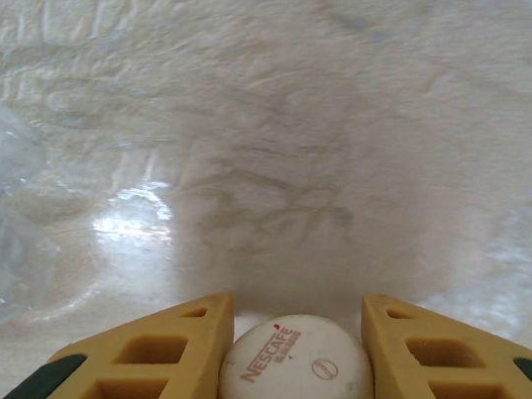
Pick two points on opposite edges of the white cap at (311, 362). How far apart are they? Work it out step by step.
True size ≈ 2.8 cm
Endpoints: (223, 362), (369, 362)
Size in pixels = 369 - 223 = 146 px
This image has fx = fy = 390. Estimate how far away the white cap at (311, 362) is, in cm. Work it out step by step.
Depth = focal length × true size / size in pixels = 390 × 2.8 / 146 = 7.5 cm
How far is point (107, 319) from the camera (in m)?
0.099
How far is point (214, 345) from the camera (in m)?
0.072
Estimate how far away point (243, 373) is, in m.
0.071
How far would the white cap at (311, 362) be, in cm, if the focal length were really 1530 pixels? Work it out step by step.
Depth = focal length × true size / size in pixels = 1530 × 2.8 / 146 = 29.3 cm
